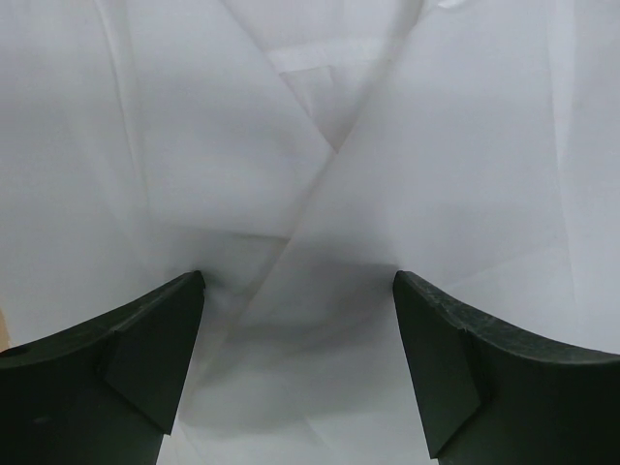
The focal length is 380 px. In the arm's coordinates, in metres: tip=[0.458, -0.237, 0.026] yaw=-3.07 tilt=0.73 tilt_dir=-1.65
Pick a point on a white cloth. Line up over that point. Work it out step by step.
White cloth: at (172, 130)
Where the gripper would land: (297, 279)
Error right in the image: about -0.045 m
Error up in the image: about 0.056 m
Image right, in the arm's axes = (cos(yaw), sin(yaw)) = (cos(-3.07), sin(-3.07)) = (-0.997, -0.072)
Image up, in the arm's axes = (-sin(yaw), cos(yaw)) = (0.072, -0.997)
Move = error right * image right + error up * image up = -0.045 * (-0.997, -0.072) + 0.056 * (0.072, -0.997) = (0.049, -0.053) m
New position = tip + move = (0.458, -0.237) + (0.049, -0.053) = (0.507, -0.290) m
Distance to move = sqrt(0.049^2 + (-0.053)^2) = 0.072 m
Lined up to begin with (within 0.02 m)? 0.072 >= 0.02, so no
